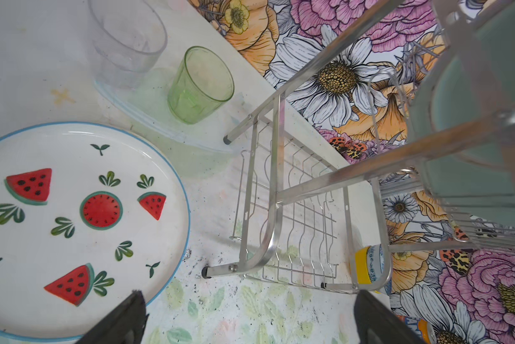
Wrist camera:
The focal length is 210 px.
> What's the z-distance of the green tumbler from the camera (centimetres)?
29.1cm
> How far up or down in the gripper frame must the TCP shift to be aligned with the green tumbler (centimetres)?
Up 6.2cm
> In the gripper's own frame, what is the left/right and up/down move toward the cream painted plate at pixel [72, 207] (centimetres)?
Left 18.7cm; down 3.6cm
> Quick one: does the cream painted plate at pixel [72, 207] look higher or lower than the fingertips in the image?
Higher
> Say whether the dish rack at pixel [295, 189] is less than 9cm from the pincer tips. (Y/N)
N
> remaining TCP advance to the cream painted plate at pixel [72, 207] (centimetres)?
13.2cm
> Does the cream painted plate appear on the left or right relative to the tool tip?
Left
